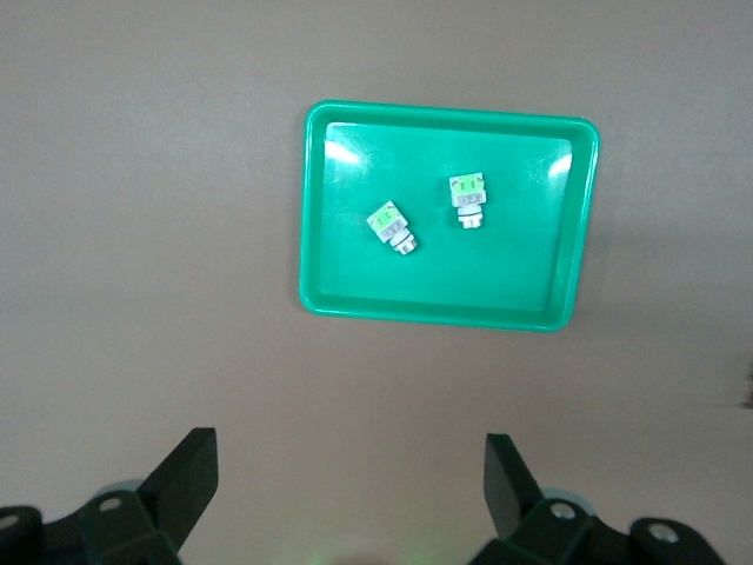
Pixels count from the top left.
Q: Along the gripper's forward direction, how far do the fingertips have left to the green tray at x=320, y=234?
A: around 0.42 meters
Q: Could you tell me how far to the left or right the green tray at x=320, y=234 is from the fingers?
A: left by 0.06 meters
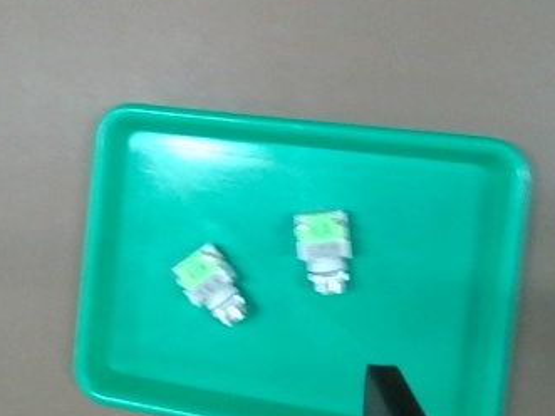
Q: Along the gripper's forward direction, how far do the fingertips have left to the tray at x=461, y=250?
A: around 0.34 meters
Q: Could you tell me how far to the left or right the tray at x=461, y=250 is from the fingers?
A: right by 0.20 meters
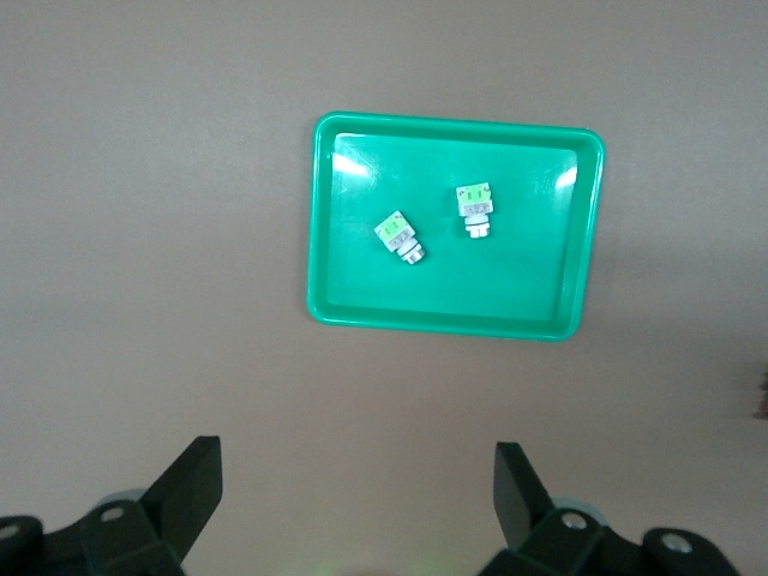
Q: Along the gripper's forward direction, how far do the fingertips have left to the green tray at x=361, y=289?
A: around 0.44 meters
